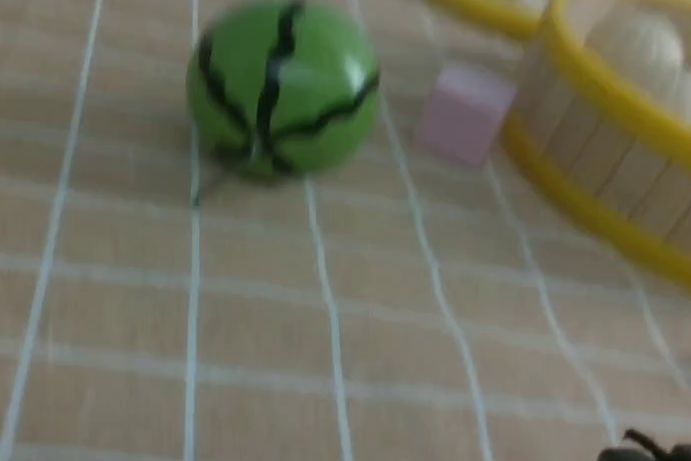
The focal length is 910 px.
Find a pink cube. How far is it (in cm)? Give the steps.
Location: (468, 107)
Edges: (445, 159), (482, 69)
Size in pixels = √((482 - 445)² + (159 - 69)²) = 97 px
True size ≈ 4.7 cm
Distance from the camera = focal length × true size / size in pixels = 910 × 4.7 / 97 = 44.1 cm
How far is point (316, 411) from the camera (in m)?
0.277
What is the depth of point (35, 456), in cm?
23.5
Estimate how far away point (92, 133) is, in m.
0.357
